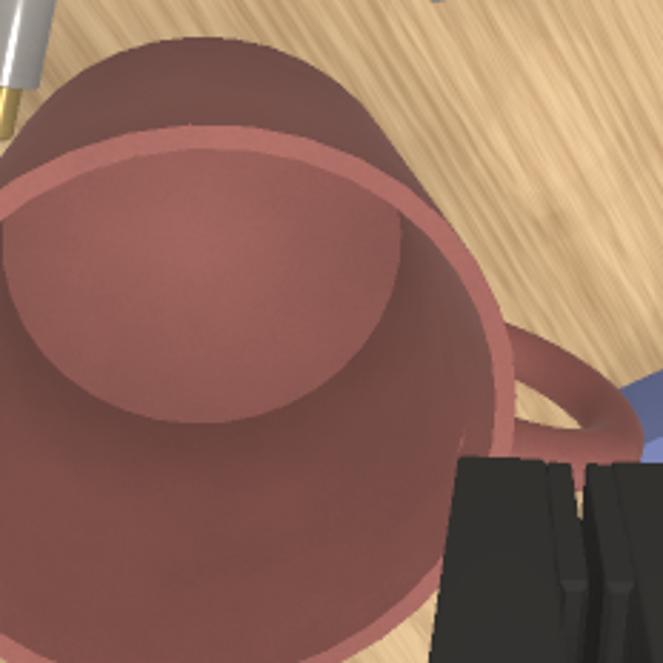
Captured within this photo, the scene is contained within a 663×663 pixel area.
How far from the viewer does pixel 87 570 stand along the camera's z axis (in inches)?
7.53

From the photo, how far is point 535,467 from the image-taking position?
89mm

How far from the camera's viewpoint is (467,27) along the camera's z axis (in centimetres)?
22.9

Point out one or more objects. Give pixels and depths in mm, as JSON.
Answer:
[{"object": "mug", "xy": [201, 384], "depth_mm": 247}, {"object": "plug", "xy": [15, 32], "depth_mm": 211}]

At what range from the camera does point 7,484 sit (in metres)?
0.194

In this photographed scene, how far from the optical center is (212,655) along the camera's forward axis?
17.9 centimetres
